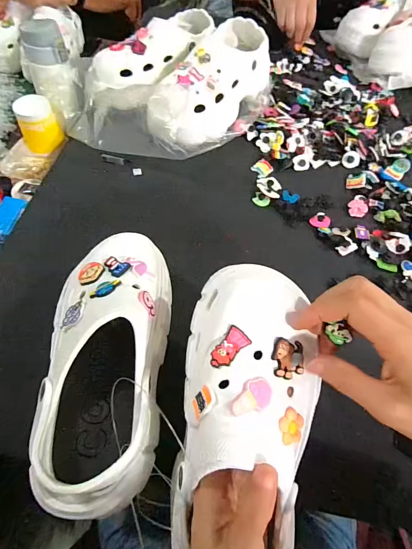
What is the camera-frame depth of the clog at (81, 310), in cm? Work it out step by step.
Opposite edges: (132, 232), (78, 520)
Real span parallel to the image plane ≈ 26.0 cm
Span in the image = √((132 − 78)² + (520 − 232)²) = 293 px
Focal length ≈ 320 px
Depth = focal length × real span / span in the image = 320 × 26.0 / 293 = 28.4 cm
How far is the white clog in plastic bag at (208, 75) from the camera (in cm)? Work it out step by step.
Opposite edges: (263, 29), (159, 140)
Real span parallel to the image plane ≈ 25.5 cm
Span in the image = √((263 − 159)² + (140 − 29)²) = 152 px
Depth = focal length × real span / span in the image = 320 × 25.5 / 152 = 53.7 cm
